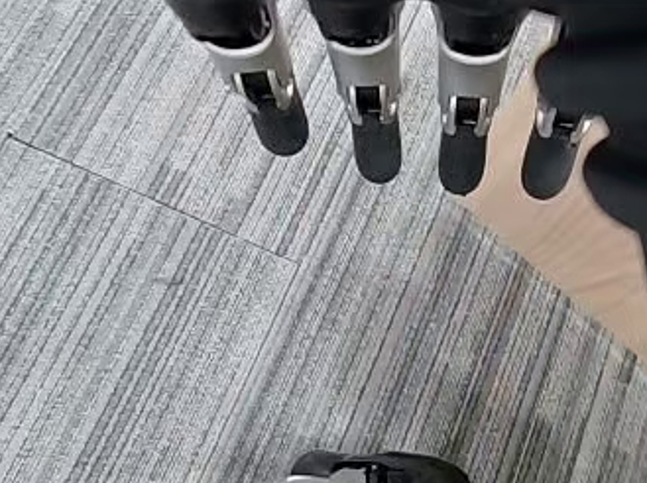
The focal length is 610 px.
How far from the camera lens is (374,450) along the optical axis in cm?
60.0

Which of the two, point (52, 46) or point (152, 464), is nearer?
point (152, 464)

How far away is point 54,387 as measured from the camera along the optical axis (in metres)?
0.60

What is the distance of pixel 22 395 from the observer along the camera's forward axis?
0.60 metres

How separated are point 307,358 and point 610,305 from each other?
12.33 inches

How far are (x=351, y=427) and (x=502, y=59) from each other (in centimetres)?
51.2

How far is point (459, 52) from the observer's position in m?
0.15

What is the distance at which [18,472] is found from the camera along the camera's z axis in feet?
1.91

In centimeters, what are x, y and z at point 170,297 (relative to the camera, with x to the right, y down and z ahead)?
(-14.9, 5.8, 63.7)

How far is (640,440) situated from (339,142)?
0.47 m

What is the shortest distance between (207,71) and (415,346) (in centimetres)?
36.5

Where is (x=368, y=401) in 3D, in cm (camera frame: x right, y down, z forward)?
(4.5, 16.4, 61.5)

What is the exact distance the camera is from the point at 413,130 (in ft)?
2.32

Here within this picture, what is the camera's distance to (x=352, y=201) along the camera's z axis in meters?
0.68

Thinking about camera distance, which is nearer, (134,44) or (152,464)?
(152,464)

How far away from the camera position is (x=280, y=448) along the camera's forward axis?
1.957ft

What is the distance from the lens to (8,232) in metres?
0.65

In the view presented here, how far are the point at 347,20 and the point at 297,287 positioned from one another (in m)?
0.52

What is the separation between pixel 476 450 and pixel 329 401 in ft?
0.54

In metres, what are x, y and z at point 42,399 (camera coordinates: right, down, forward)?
(-0.257, 0.149, 0.602)
